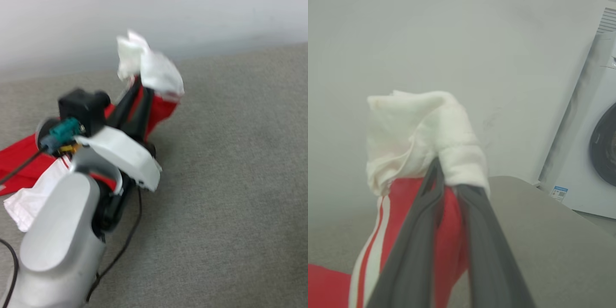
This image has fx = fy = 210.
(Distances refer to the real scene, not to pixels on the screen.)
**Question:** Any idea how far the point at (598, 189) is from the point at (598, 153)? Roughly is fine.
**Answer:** 27 cm

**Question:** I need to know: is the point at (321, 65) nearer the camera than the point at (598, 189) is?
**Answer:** yes

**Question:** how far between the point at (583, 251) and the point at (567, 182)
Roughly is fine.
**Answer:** 93 cm

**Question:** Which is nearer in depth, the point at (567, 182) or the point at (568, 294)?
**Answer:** the point at (568, 294)

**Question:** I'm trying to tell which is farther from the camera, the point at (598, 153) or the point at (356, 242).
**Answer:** the point at (598, 153)

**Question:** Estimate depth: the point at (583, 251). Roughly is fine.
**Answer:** 41 cm

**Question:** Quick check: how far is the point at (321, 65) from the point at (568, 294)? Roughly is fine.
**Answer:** 58 cm

